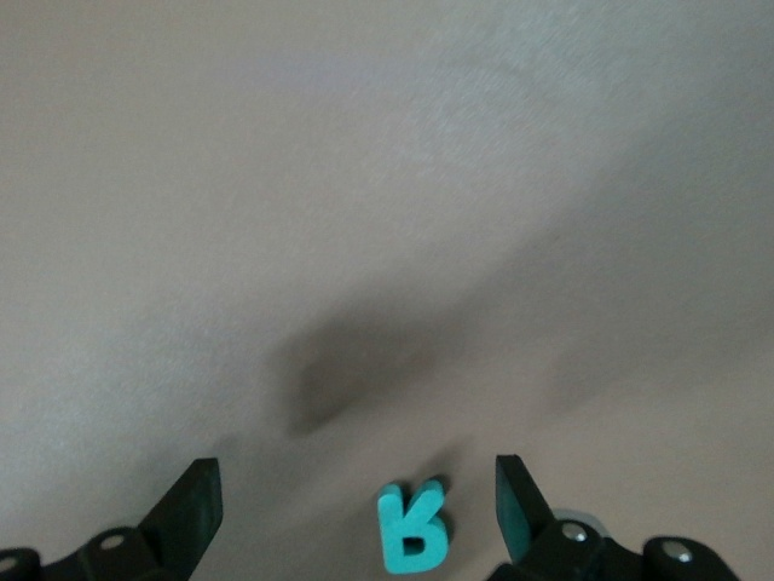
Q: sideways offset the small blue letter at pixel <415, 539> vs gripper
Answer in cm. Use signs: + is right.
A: 2.2
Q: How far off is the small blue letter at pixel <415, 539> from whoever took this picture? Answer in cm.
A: 19.1
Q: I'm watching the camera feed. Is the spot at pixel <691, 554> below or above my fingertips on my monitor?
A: below
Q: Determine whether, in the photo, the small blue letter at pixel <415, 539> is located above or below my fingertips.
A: below
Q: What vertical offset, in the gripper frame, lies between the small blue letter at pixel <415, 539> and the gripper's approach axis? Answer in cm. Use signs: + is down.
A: 4.4
